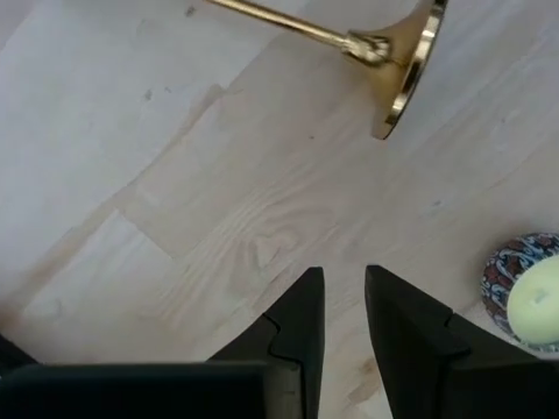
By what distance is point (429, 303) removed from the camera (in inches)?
3.02

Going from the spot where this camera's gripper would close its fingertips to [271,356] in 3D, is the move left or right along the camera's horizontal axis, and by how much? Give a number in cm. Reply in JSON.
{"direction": "left", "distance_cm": 1.9}

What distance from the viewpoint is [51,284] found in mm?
244

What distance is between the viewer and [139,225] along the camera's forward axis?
0.228m

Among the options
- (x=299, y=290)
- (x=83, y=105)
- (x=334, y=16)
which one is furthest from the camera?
(x=83, y=105)

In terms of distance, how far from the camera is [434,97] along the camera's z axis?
0.194 m

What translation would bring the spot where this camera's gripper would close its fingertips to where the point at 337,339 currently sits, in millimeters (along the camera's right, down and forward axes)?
(19, 63, 131)

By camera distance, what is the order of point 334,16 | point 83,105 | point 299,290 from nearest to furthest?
point 299,290
point 334,16
point 83,105

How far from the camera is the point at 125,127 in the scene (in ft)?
0.696

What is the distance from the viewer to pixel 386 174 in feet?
0.680

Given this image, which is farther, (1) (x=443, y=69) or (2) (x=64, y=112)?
(2) (x=64, y=112)

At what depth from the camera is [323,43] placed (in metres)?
0.191

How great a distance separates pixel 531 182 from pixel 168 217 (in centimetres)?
20.9

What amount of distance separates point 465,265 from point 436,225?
0.108ft

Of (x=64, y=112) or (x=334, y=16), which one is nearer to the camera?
(x=334, y=16)

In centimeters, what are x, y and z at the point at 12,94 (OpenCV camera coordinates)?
(-14.3, -6.2, 21.2)

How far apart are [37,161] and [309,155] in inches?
6.03

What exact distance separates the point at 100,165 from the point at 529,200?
244 millimetres

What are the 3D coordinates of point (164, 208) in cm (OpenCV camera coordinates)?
(-6.6, 0.0, 22.4)

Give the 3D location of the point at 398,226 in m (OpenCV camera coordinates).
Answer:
(0.070, 0.010, 0.215)

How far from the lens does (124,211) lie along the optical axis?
0.226m

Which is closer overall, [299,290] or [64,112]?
[299,290]

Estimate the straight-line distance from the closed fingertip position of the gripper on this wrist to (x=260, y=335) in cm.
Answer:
4.7

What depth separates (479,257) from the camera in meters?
0.216

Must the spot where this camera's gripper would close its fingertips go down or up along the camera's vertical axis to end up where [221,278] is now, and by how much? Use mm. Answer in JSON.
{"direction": "down", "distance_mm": 22}

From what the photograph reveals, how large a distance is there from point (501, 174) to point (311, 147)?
10.7 cm

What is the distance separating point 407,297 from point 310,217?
0.138 meters
